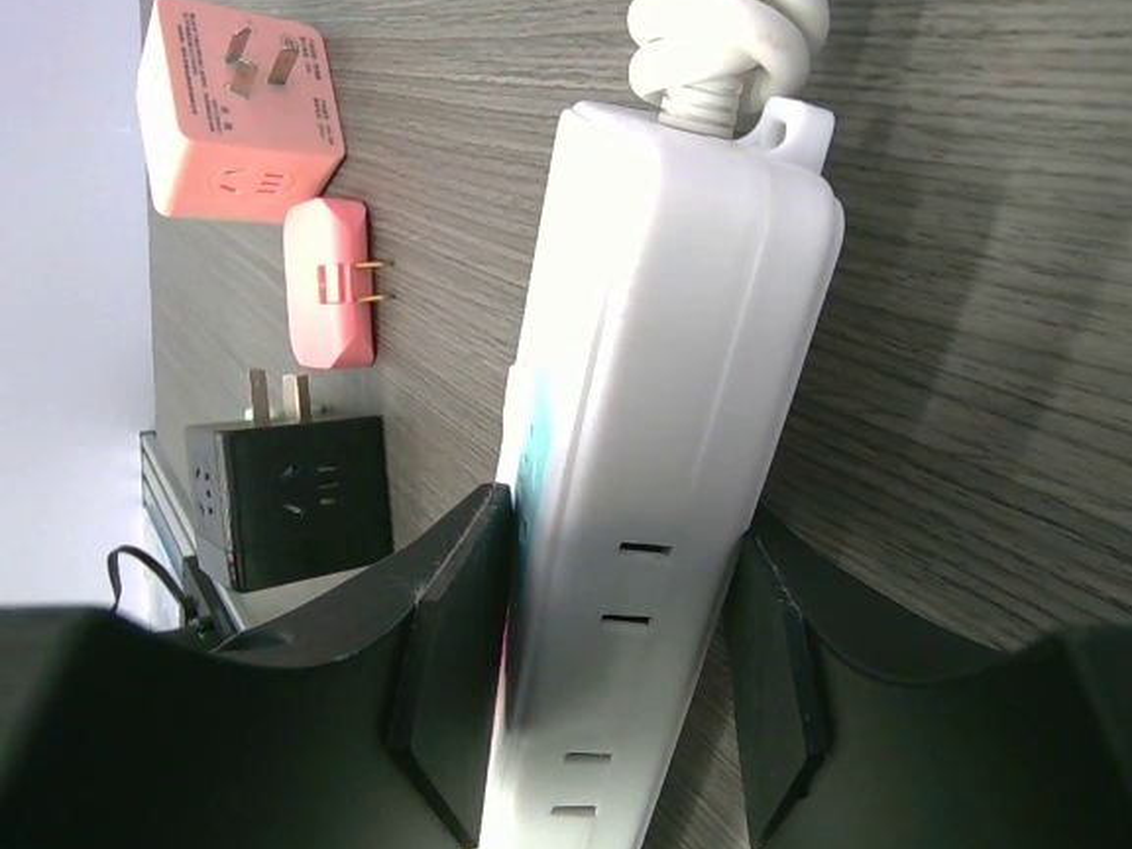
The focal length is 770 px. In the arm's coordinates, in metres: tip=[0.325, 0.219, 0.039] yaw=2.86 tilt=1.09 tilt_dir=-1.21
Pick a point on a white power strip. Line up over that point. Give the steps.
White power strip: pixel (688, 246)
Spot straight below the gripper: (715, 489)
Gap right in the picture ≈ 0.045 m, ignoring height (the point only appears left of the landing spot because of the viewpoint)
Gap up in the picture ≈ 0.043 m
Picture right, in the arm's axes = (cos(yaw), sin(yaw)) = (cos(2.86), sin(2.86)) = (-0.961, 0.278)
Picture up, in the arm's axes = (-sin(yaw), cos(yaw)) = (-0.278, -0.961)
Move = gap right × picture right + gap up × picture up = 0.045 × (-0.961, 0.278) + 0.043 × (-0.278, -0.961) = (-0.055, -0.029) m
New position = tip + move = (0.325, 0.219) + (-0.055, -0.029) = (0.270, 0.190) m
Distance to move = √((-0.055)² + (-0.029)²) = 0.062 m
Lined up before moving (within 0.02 m)? 0.062 ≥ 0.02, so no
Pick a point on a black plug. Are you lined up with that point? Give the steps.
Black plug: pixel (289, 494)
Spot straight below the gripper: (715, 489)
Gap right in the picture ≈ -0.174 m
Gap up in the picture ≈ -0.023 m
Picture right, in the arm's axes = (cos(yaw), sin(yaw)) = (cos(2.86), sin(2.86)) = (-0.961, 0.278)
Picture up, in the arm's axes = (-sin(yaw), cos(yaw)) = (-0.278, -0.961)
Move = gap right × picture right + gap up × picture up = -0.174 × (-0.961, 0.278) + (-0.023) × (-0.278, -0.961) = (0.174, -0.026) m
New position = tip + move = (0.325, 0.219) + (0.174, -0.026) = (0.499, 0.193) m
Distance to move = √(0.174² + (-0.026)²) = 0.176 m
Lined up (within 0.02 m)? 0.176 ≥ 0.02, so no
